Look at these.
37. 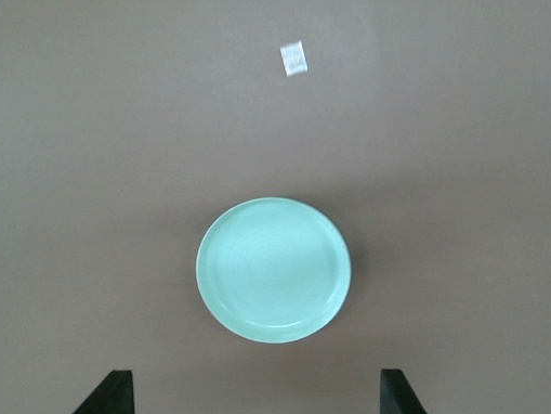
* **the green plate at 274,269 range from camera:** 517 millimetres
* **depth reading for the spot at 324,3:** 452 millimetres
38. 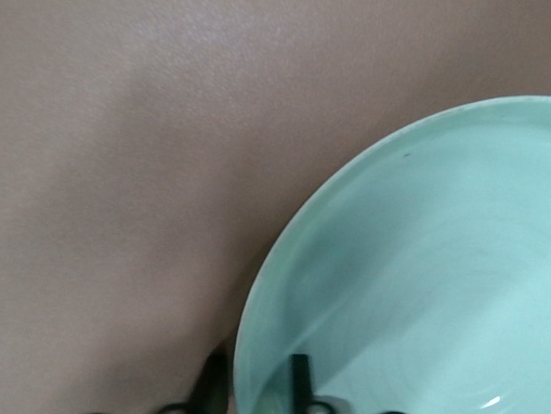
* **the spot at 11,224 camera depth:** 137 millimetres
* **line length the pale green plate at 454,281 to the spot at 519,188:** 37 millimetres
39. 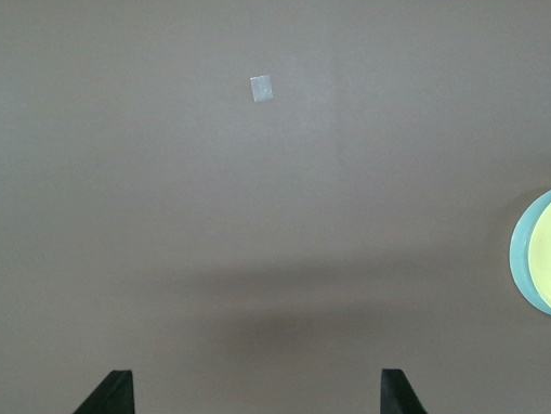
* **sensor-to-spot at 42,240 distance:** 568 millimetres
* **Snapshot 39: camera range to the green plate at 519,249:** 530 millimetres
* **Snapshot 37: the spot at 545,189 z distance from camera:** 483 millimetres
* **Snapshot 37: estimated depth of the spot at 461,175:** 485 millimetres
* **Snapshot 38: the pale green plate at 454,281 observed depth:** 142 millimetres
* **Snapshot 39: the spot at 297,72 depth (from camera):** 531 millimetres
